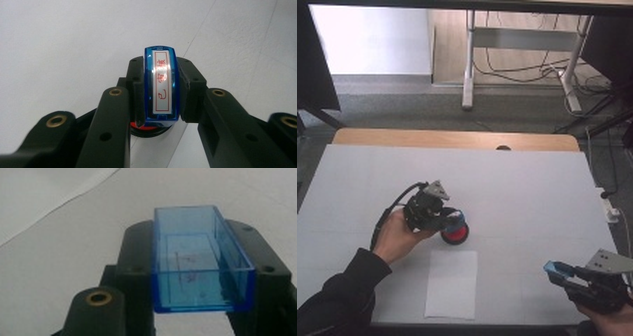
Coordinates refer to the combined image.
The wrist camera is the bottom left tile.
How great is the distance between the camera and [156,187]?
0.255 metres

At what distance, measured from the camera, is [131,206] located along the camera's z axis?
9.75 inches

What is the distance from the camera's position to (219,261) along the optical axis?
9.0cm

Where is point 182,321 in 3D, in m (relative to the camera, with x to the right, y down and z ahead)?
(0.021, 0.042, 0.194)

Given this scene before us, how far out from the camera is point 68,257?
0.753ft

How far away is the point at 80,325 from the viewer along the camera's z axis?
0.065m

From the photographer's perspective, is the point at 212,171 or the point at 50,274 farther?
the point at 212,171

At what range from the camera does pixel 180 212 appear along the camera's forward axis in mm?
125

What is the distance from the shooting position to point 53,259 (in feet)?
0.753

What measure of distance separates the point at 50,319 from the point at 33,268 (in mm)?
42

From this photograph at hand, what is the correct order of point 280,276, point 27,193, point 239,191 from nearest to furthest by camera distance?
point 280,276, point 239,191, point 27,193

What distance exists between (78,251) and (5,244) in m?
0.059

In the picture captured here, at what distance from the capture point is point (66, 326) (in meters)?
0.065

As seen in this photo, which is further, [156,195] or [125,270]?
[156,195]

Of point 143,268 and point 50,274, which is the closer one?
point 143,268

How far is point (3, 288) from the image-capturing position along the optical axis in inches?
8.75

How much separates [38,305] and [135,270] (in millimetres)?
151

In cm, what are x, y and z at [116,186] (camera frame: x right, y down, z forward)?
(-2.6, -5.4, 26.2)

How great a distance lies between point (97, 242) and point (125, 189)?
0.054 meters

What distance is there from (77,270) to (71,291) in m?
0.016

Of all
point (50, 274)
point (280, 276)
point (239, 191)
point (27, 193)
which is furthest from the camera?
point (27, 193)

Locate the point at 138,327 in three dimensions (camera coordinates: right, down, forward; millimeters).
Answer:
(-2, 19, 81)

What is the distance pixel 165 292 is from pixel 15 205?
22.1 cm
